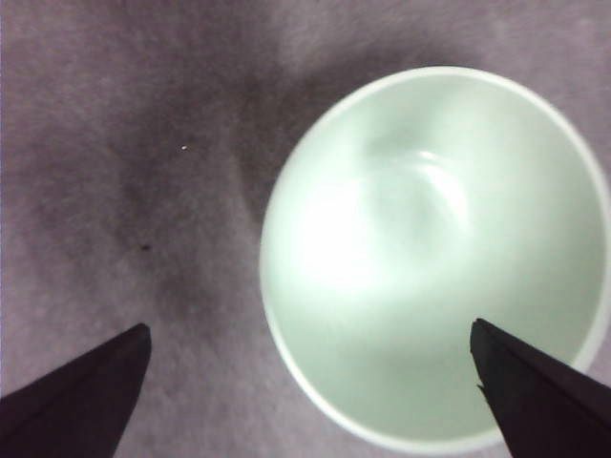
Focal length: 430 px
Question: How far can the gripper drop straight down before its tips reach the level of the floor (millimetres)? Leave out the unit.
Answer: 82

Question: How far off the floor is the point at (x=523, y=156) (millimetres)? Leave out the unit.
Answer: 38

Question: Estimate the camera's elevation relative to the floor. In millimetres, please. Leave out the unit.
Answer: 202

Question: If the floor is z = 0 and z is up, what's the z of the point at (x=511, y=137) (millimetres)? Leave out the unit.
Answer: 40

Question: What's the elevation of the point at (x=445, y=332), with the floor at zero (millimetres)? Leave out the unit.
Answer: 18

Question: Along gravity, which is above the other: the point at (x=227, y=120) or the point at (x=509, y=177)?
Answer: point at (x=509, y=177)

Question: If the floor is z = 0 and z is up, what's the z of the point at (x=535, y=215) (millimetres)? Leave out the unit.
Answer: 31

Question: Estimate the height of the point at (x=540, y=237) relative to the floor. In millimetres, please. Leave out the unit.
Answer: 31

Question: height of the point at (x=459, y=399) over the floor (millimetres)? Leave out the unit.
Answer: 42

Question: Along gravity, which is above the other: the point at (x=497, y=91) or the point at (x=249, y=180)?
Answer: point at (x=497, y=91)

